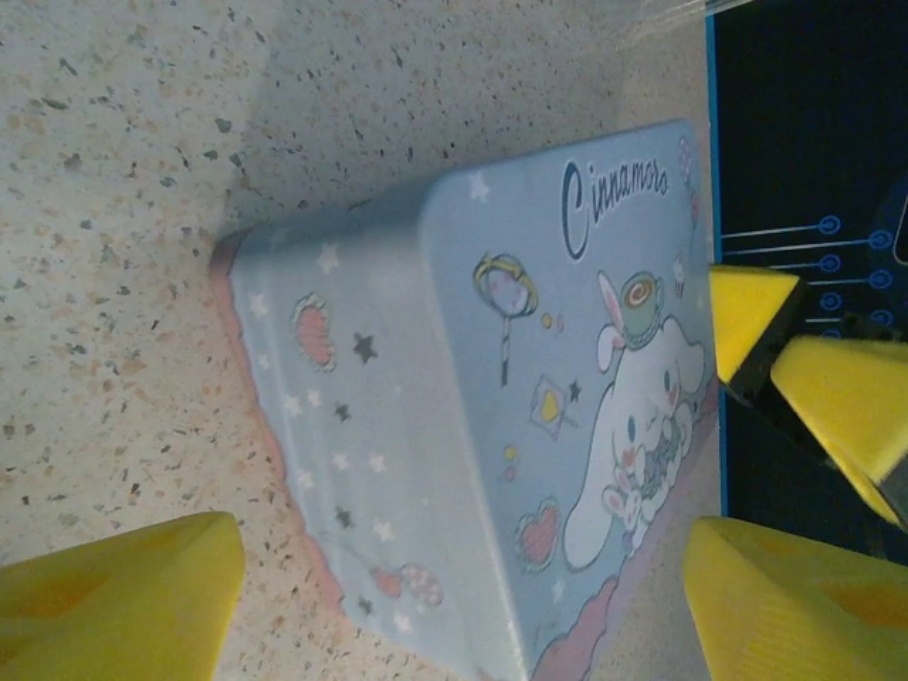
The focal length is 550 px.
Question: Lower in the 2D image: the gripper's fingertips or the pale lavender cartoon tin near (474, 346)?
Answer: the gripper's fingertips

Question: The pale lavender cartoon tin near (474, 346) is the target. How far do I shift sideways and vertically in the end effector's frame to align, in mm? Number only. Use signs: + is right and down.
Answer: (2, -25)

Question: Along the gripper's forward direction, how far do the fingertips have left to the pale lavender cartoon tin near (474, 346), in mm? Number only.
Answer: 23

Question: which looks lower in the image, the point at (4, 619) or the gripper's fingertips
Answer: the point at (4, 619)

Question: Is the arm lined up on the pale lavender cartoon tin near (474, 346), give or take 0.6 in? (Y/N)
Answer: N

